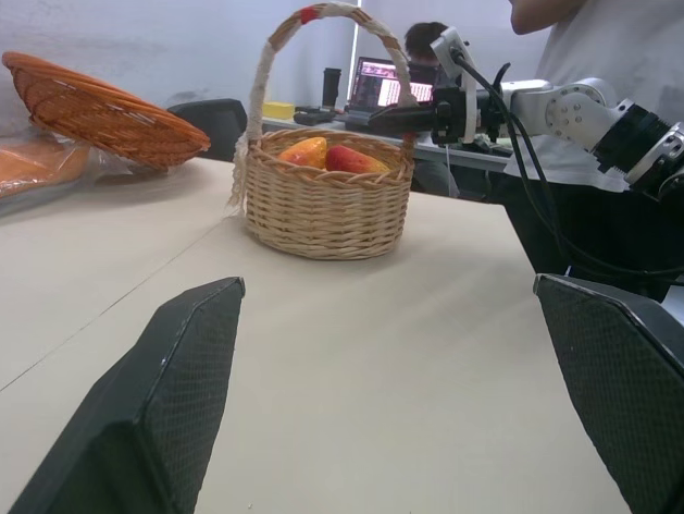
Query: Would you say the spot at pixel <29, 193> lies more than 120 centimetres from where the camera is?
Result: nope
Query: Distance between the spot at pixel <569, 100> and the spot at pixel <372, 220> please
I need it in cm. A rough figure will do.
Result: 21
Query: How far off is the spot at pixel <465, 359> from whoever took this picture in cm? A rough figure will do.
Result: 33
